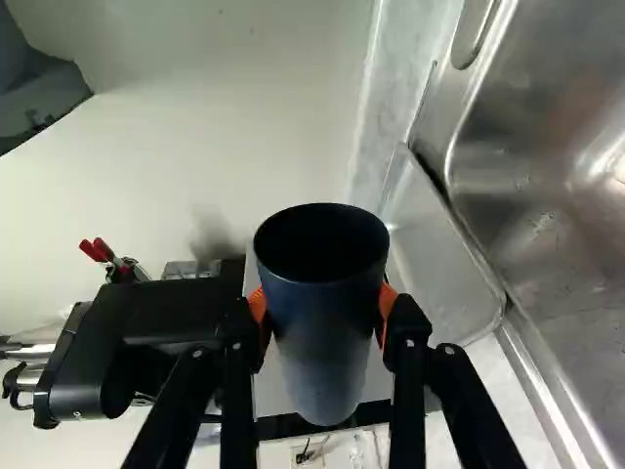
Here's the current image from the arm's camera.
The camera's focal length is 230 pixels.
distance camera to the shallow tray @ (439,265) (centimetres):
35.6
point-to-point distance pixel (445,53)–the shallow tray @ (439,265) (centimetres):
29.4
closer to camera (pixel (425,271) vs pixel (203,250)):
pixel (425,271)
